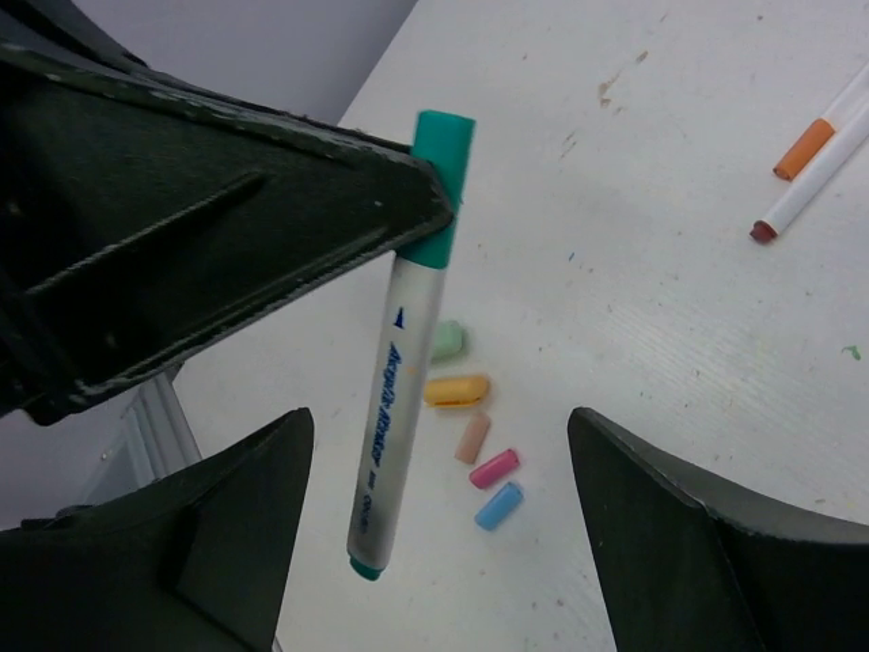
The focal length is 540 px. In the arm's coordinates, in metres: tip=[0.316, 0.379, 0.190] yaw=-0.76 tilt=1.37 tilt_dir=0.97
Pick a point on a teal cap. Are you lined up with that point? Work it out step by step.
Teal cap: at (444, 135)
Going straight down, the gripper lands at: (440, 398)
Offset right in the image ≈ 0.040 m
Offset up in the image ≈ 0.032 m
Image right, in the arm's axes = (cos(yaw), sin(yaw)) = (cos(-0.76), sin(-0.76)) = (0.725, -0.689)
Image up, in the arm's axes = (-sin(yaw), cos(yaw)) = (0.689, 0.725)
Move = offset right × image right + offset up × image up = 0.040 × (0.725, -0.689) + 0.032 × (0.689, 0.725) = (0.051, -0.004) m
Target = tip + move = (0.316, 0.379) + (0.051, -0.004) = (0.367, 0.375) m
Length of the move = √(0.051² + (-0.004)²) = 0.051 m
Lined up (within 0.02 m)? 0.051 ≥ 0.02, so no
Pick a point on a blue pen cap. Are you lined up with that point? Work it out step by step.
Blue pen cap: at (505, 501)
Going straight down, the gripper lands at: (440, 398)
Offset right in the image ≈ -0.079 m, after correcting for the viewing angle (in raw pixels, the point is right of the landing spot)
Offset up in the image ≈ -0.004 m
Image right, in the arm's axes = (cos(yaw), sin(yaw)) = (cos(-0.76), sin(-0.76)) = (0.725, -0.689)
Image up, in the arm's axes = (-sin(yaw), cos(yaw)) = (0.689, 0.725)
Move = offset right × image right + offset up × image up = -0.079 × (0.725, -0.689) + (-0.004) × (0.689, 0.725) = (-0.060, 0.052) m
Target = tip + move = (0.316, 0.379) + (-0.060, 0.052) = (0.256, 0.431) m
Length of the move = √((-0.060)² + 0.052²) = 0.079 m
Lined up (within 0.02 m)? 0.079 ≥ 0.02, so no
